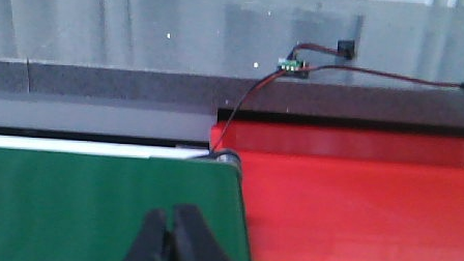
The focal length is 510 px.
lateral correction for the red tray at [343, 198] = right
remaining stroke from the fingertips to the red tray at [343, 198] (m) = 0.355
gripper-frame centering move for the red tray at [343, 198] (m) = right by 0.173, down by 0.195
